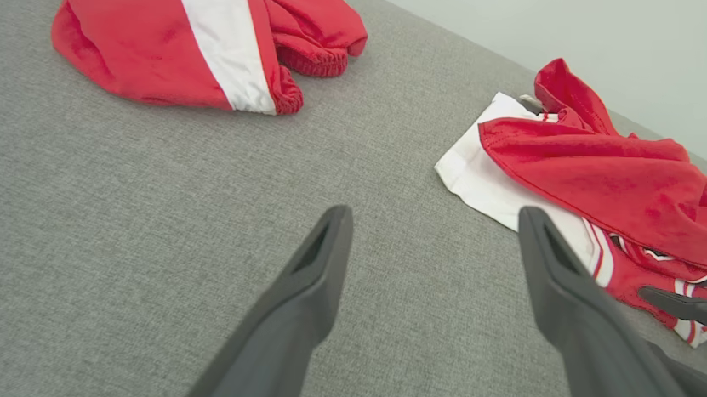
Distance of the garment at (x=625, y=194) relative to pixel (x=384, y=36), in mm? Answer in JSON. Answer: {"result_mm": 241}
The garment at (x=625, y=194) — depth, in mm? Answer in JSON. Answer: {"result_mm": 253}
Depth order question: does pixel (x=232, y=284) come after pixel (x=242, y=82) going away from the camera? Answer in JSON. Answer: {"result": false}
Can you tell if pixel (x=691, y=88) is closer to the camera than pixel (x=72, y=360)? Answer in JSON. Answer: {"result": false}
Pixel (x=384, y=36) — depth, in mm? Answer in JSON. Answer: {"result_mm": 372}
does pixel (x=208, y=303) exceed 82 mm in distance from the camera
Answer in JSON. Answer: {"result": true}
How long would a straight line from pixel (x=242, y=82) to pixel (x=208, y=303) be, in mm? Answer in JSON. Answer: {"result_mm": 119}
